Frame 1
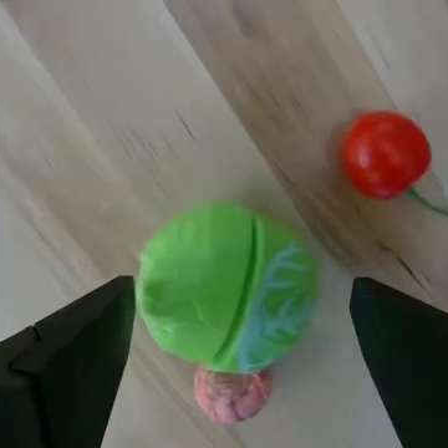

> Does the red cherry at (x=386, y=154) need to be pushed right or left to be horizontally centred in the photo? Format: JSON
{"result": "left"}
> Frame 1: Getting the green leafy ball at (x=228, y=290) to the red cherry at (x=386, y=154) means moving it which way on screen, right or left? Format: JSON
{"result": "right"}
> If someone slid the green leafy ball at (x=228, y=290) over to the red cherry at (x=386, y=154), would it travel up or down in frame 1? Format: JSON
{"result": "up"}
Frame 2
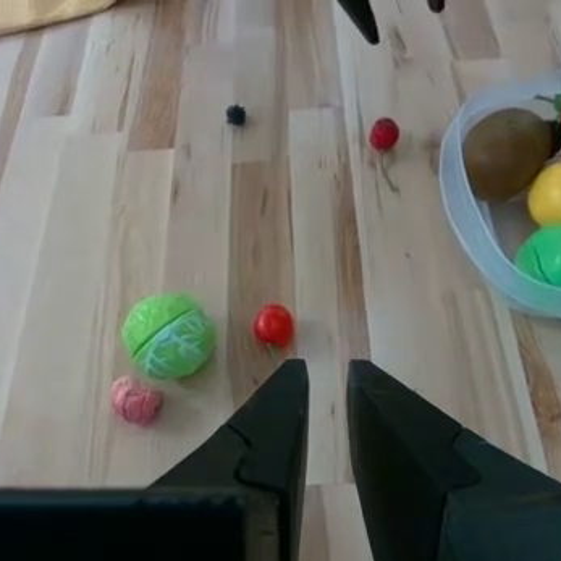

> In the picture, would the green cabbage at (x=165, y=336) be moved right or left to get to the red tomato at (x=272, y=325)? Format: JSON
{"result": "right"}
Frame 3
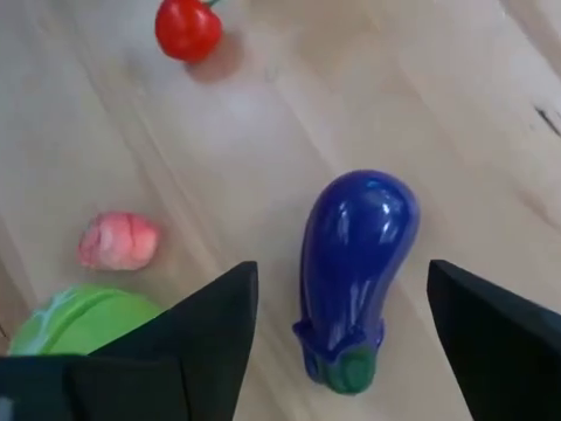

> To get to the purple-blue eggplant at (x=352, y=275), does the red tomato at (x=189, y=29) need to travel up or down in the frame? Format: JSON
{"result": "down"}
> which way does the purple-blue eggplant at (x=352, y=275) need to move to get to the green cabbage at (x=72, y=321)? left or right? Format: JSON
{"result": "left"}
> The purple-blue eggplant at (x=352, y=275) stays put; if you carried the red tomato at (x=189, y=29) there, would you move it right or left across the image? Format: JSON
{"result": "right"}
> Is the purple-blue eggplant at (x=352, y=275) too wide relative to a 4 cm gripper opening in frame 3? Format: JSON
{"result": false}
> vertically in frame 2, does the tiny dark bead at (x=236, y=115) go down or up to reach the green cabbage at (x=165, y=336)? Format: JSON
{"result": "down"}
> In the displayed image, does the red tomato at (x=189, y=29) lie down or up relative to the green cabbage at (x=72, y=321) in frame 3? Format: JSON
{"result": "up"}
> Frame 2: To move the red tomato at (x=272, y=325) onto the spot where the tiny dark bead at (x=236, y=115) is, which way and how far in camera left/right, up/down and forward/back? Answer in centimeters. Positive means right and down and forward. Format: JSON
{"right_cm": -3.0, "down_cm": -15.3, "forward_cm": 9.2}
